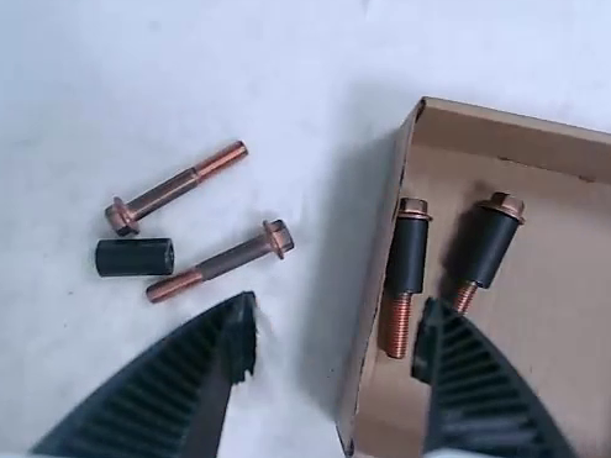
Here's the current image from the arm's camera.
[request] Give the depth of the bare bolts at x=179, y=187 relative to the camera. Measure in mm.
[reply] 257mm
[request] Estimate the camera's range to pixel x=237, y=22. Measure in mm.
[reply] 269mm
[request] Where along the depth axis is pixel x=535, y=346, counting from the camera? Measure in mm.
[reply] 263mm
